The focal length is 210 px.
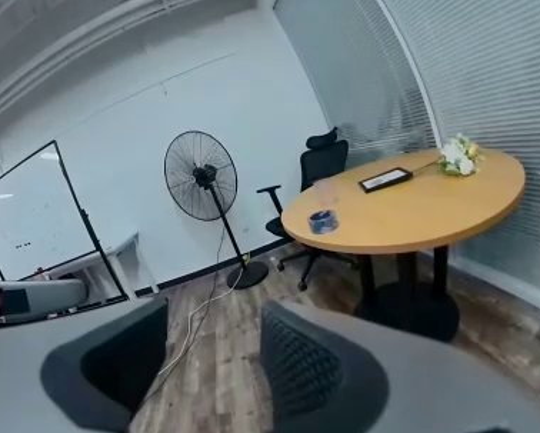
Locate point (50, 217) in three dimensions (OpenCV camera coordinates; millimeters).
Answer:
(-1577, 55, 1064)

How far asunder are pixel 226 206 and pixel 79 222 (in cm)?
120.7

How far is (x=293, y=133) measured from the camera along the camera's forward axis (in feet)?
6.878

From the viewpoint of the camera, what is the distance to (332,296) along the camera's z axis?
1452 mm

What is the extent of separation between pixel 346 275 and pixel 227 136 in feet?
5.206

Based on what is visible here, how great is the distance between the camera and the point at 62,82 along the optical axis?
4.678 ft

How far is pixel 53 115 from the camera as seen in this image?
148.4 centimetres

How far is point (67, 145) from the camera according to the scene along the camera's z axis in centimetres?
161.4

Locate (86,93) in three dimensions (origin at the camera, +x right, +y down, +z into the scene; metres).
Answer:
(-1.927, -1.345, 1.552)

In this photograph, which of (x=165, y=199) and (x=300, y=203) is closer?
(x=300, y=203)

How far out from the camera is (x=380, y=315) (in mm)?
1125

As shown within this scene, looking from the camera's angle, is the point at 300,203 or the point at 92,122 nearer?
the point at 300,203

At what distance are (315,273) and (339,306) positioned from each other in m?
0.425

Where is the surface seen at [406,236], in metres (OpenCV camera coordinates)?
(0.329, 0.051, 0.510)

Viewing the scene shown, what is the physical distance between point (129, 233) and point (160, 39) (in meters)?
2.178

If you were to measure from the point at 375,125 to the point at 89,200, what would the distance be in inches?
109.29

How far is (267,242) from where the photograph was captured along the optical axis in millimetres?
2313

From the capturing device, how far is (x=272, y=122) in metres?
2.040

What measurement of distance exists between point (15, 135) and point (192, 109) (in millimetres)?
2415

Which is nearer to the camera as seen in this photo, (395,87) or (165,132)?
(395,87)

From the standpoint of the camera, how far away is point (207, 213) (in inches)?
72.01
